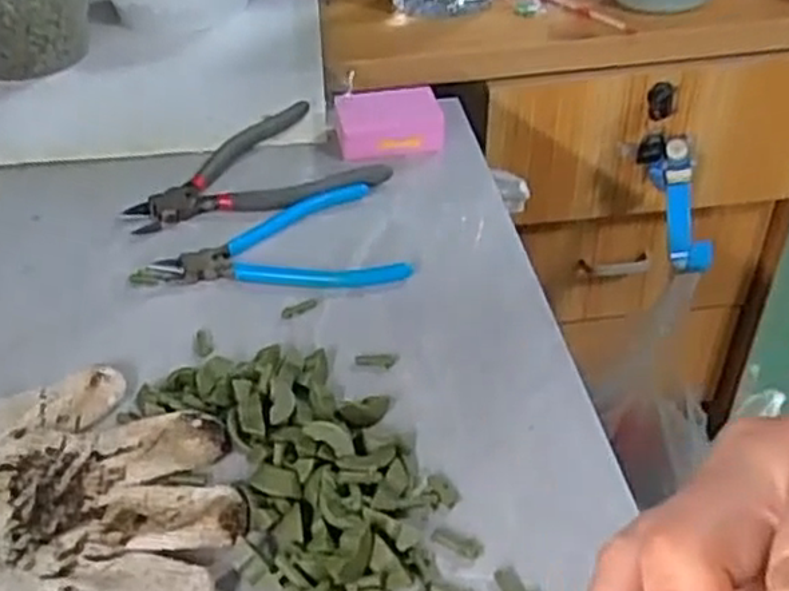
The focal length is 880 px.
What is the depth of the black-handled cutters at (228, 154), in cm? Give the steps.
Opposite edges: (133, 232), (391, 169)
True span across the view ≈ 18.5 cm
Span in pixels = √((391 − 133)² + (232 − 169)²) = 266 px
Distance from the camera = focal length × true span / span in pixels = 880 × 18.5 / 266 = 61.2 cm
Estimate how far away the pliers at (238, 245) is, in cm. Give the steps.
Opposite edges: (131, 274), (412, 274)
True span across the view ≈ 17.2 cm
Span in pixels = 412 − 131 = 281 px
Distance from the camera = focal length × true span / span in pixels = 880 × 17.2 / 281 = 53.9 cm
